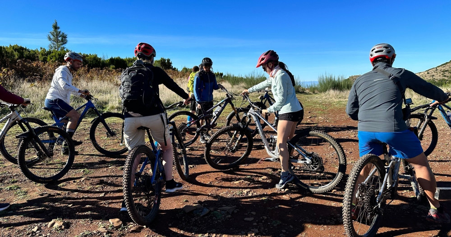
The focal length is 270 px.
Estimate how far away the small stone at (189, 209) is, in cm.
324.8
